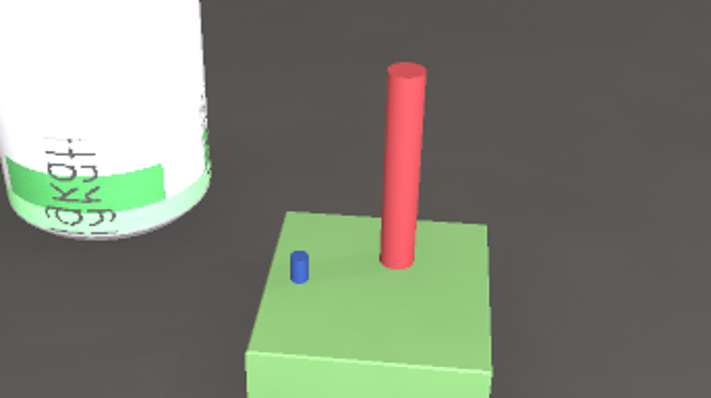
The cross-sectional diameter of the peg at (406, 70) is 0.009m.
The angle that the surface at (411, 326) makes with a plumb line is 90 degrees.
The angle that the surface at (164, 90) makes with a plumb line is 0 degrees.
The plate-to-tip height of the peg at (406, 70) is 0.056m.
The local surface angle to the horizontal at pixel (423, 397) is 90 degrees.
